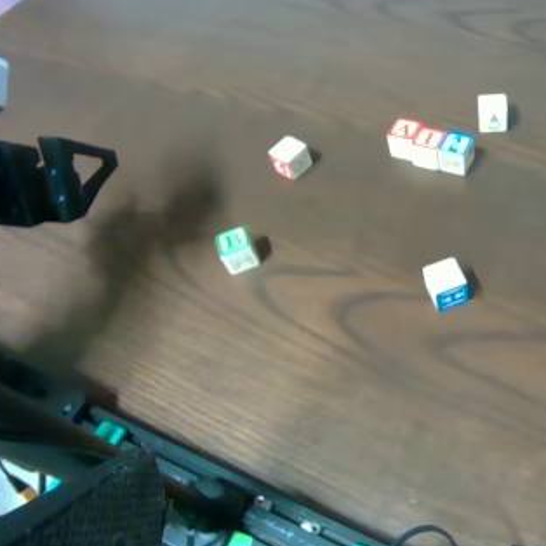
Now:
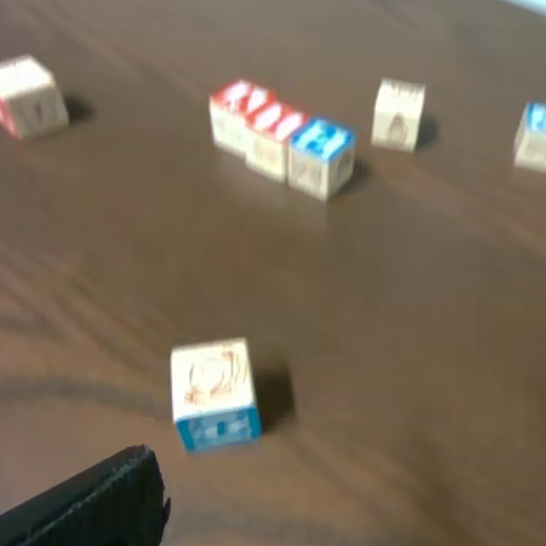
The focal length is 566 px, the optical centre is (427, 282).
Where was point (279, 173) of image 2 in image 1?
[434, 165]
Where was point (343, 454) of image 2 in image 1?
[509, 301]
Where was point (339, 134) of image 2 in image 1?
[464, 139]
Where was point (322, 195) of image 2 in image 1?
[461, 172]
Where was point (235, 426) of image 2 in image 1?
[458, 295]
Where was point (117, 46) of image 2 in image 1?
[313, 108]
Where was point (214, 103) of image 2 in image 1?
[389, 134]
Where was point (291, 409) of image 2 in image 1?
[479, 286]
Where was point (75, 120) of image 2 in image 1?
[315, 162]
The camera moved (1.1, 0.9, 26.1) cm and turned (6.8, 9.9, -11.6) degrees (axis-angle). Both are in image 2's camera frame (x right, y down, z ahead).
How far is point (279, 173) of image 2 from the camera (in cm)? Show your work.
Same point in image 1: (434, 165)
Lens distortion: small
Without the rotation = (434, 165) rotated by (-6.8, -9.9, 11.6) degrees = (353, 227)
Shift in x = 353 - 279 = 74 px
Pixels from centre = 353 - 427 = -74 px
Depth = (focal length * move right - pixels from centre * move ahead) / shift = (566 * 1.1 - (-74) * 26.1) / 74 = (622.6 - (-1931.4)) / 74 = 2554 / 74 = 34.5 cm
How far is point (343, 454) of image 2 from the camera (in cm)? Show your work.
Same point in image 1: (509, 301)
Lens distortion: small
Without the rotation = (509, 301) rotated by (-6.8, -9.9, 11.6) degrees = (399, 374)
Shift in y = 374 - 454 = -80 px
Pixels from centre = 374 - 282 = 92 px
Depth = (focal length * move down - pixels from centre * move ahead) / shift = (566 * 0.9 - 92 * 26.1) / (-80) = (509.4 - 2401.2) / (-80) = -1891.8 / (-80) = 23.6 cm
